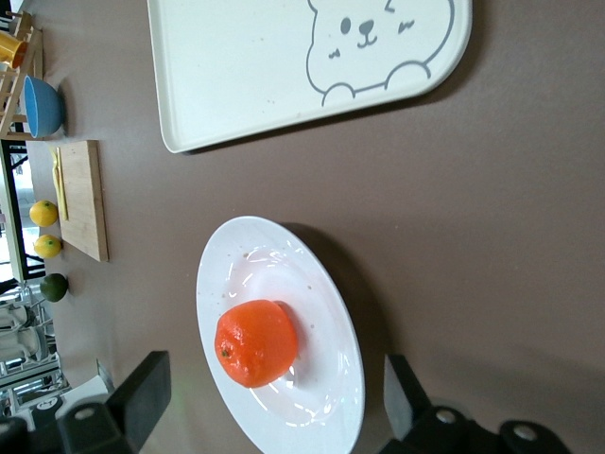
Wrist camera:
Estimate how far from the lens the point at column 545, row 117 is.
180 mm
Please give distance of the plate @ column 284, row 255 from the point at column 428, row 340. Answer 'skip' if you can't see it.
135 mm
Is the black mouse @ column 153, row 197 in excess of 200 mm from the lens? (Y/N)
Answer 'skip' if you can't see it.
skip
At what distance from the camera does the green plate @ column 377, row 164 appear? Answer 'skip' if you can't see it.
skip
